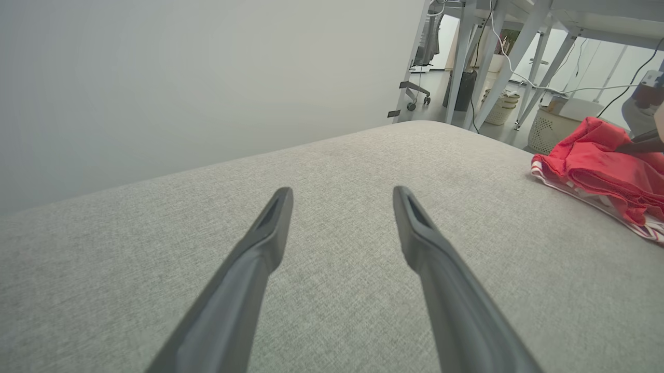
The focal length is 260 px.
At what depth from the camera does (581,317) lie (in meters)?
0.16

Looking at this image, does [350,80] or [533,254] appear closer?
[533,254]

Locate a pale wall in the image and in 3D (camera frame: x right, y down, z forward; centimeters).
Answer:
[208, 77], at (-21.3, -17.2, 43.3)

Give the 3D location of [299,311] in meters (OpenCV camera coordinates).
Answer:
(-0.018, 0.074, 0.138)

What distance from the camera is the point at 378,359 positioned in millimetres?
122

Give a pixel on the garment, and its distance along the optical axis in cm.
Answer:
[596, 166], 29.7 cm

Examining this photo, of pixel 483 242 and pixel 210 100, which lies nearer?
pixel 483 242

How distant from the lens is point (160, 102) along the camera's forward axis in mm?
406

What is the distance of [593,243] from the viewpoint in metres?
0.23

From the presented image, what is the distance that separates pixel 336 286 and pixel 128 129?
0.43 metres

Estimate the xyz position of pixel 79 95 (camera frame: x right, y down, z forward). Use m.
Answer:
(-0.353, -0.114, 0.338)

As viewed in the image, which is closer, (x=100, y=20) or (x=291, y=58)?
(x=100, y=20)

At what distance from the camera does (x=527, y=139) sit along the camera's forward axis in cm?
153.4

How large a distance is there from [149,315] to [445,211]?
235 mm

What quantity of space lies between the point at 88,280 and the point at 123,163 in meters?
0.35

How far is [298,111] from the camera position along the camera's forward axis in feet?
1.93

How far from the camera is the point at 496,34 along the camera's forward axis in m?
1.10

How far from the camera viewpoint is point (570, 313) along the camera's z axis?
0.530ft

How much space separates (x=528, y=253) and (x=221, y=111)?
495 mm
